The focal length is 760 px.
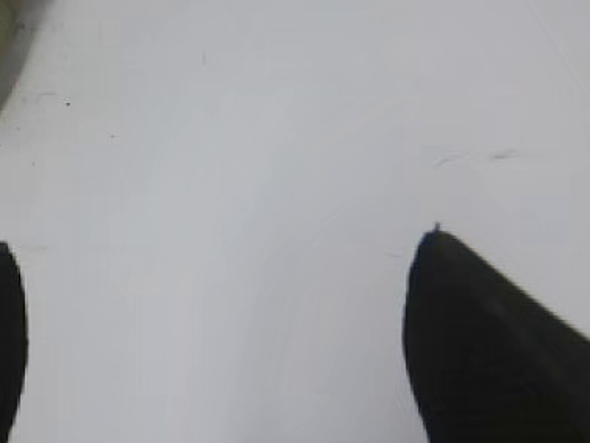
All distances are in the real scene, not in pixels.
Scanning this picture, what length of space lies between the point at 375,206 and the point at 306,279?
0.176 feet

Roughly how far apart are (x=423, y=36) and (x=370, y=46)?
0.032m

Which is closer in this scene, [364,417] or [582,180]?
[364,417]

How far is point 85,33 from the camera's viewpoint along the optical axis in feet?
1.440

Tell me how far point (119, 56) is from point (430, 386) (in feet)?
1.179

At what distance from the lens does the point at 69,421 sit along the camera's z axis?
34.1 cm

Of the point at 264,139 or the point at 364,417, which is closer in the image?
the point at 364,417

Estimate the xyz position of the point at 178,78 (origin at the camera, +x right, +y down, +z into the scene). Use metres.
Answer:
(-0.066, -0.081, 0.427)

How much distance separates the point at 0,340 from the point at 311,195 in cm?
29.6

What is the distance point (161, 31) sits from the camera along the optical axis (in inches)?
17.36

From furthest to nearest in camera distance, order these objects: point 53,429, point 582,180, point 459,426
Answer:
1. point 582,180
2. point 53,429
3. point 459,426

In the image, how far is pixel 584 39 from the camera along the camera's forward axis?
0.445 metres

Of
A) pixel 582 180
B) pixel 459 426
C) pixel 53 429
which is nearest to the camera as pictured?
pixel 459 426

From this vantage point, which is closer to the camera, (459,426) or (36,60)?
(459,426)

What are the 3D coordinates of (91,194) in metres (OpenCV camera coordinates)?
(-0.106, -0.014, 0.393)

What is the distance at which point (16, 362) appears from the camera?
4.52 inches

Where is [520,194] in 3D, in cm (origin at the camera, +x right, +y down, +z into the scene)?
(11.3, -1.5, 40.2)

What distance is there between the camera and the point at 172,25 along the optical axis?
443mm

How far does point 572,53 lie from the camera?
1.449 feet

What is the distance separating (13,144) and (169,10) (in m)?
0.124

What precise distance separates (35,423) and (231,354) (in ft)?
0.299

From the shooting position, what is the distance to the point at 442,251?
0.113m

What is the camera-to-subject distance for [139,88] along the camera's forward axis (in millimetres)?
424
